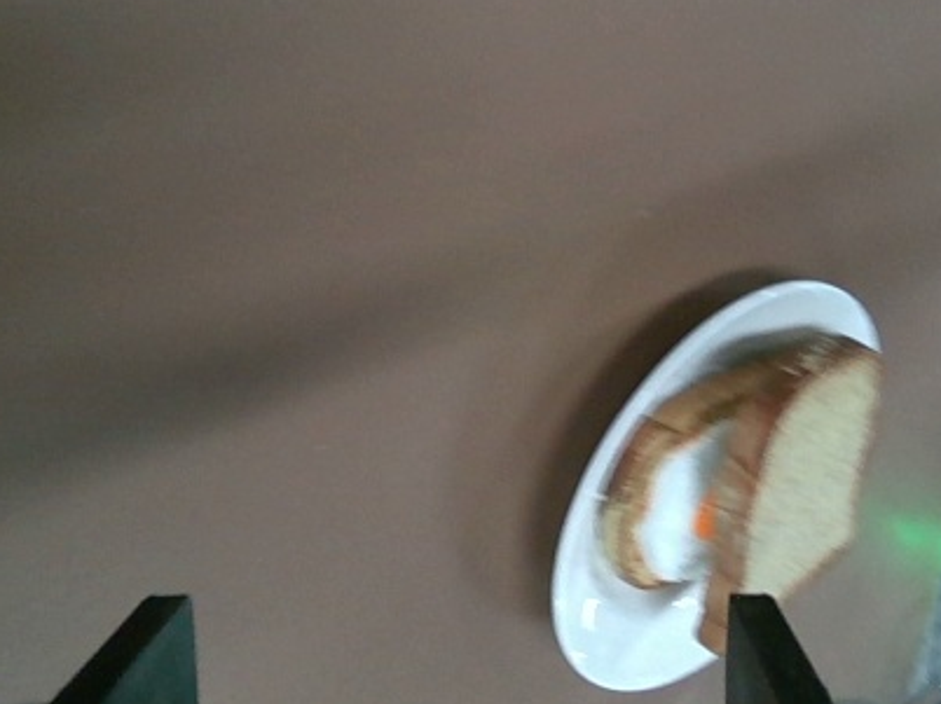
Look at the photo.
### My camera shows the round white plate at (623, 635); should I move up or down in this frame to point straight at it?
down

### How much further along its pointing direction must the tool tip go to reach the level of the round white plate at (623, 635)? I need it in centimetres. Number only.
26.6

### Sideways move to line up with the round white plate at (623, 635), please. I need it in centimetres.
6.0 right

